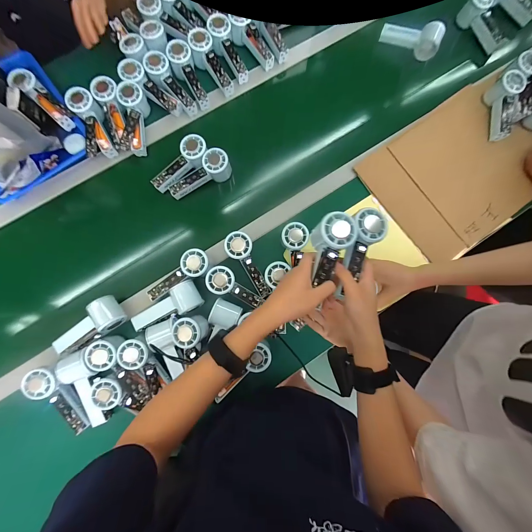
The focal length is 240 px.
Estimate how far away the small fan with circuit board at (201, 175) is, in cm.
57.0
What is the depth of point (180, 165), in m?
0.547
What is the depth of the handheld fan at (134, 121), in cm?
58.1
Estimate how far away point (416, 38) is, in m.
0.612
